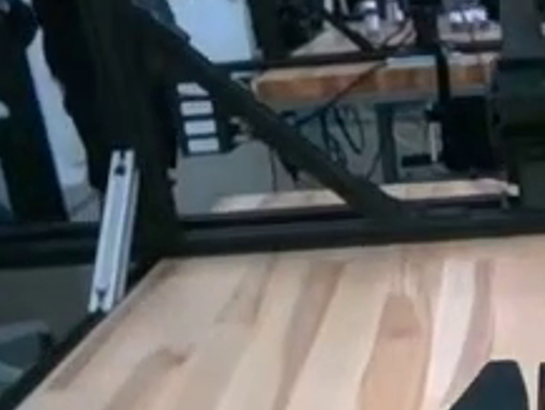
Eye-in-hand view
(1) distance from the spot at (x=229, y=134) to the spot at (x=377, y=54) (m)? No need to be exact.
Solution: 0.39 meters
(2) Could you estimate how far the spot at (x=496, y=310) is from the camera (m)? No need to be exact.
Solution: 0.59 meters
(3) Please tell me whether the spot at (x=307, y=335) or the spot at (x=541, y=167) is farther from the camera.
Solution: the spot at (x=541, y=167)
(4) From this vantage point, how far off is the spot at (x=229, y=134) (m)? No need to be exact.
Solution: 1.98 meters
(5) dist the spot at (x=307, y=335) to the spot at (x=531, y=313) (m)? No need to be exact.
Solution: 0.17 meters
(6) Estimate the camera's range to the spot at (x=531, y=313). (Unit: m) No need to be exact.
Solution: 0.58 meters
